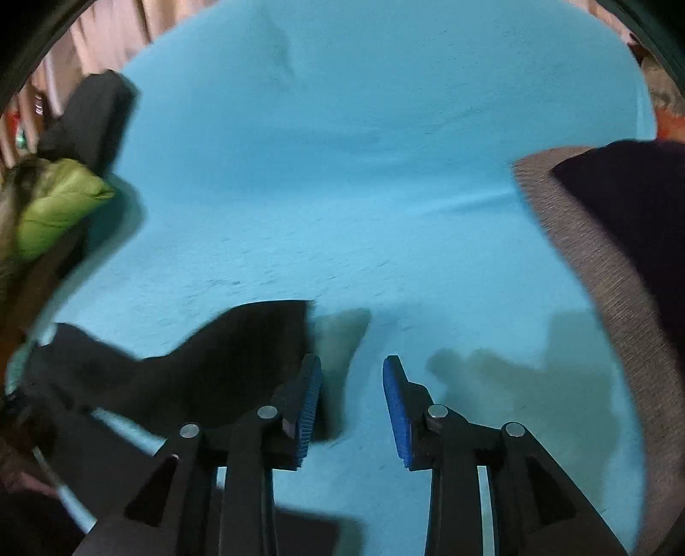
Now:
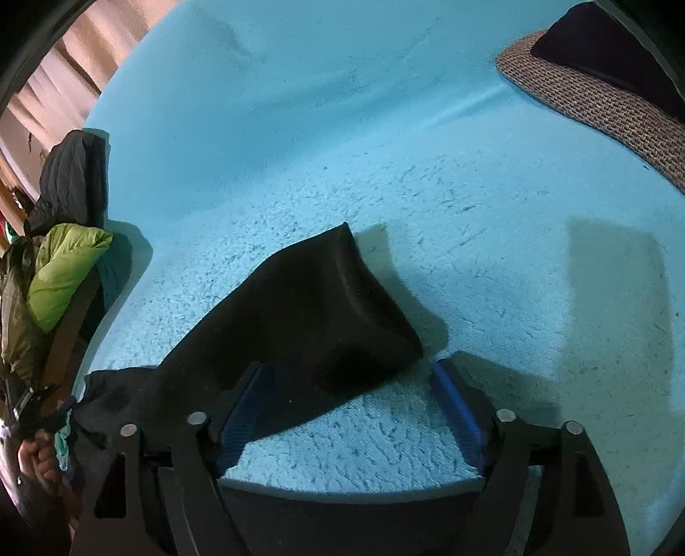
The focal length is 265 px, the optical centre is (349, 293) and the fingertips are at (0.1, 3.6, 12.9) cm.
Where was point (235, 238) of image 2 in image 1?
[222, 259]
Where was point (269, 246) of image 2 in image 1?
[248, 288]
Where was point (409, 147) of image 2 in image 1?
[394, 233]
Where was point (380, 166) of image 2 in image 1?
[363, 245]
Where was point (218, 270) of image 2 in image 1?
[200, 288]
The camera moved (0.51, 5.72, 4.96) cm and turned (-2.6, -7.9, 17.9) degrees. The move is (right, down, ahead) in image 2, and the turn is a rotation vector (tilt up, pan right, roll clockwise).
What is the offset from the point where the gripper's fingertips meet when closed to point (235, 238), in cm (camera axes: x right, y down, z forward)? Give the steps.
In image 1: (222, 259)
Lens distortion: too large to triangulate
Depth ≈ 30.6 cm
Right of the camera ≈ -14.3 cm
Down from the camera ≈ -7.0 cm
From the fingertips = (right, down, depth) − fingertips = (-14.3, -7.0, 30.6) − (0.1, 3.6, 12.9) = (-14.4, -10.6, 17.7) cm
Would closing now pinch that exact spot? no
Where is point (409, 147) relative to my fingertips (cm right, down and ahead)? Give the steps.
In image 1: (394, 233)
Lens distortion: too large to triangulate
Depth ≈ 26.4 cm
Right of the camera ≈ 6.9 cm
Down from the camera ≈ -16.8 cm
From the fingertips = (right, down, depth) − fingertips = (6.9, -16.8, 26.4) − (0.1, 3.6, 12.9) = (6.8, -20.4, 13.5) cm
Would closing now pinch that exact spot? no
